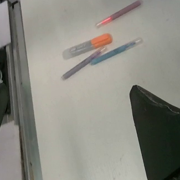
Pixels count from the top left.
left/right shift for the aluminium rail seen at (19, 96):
left by 5 inches
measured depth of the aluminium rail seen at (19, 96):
21 inches
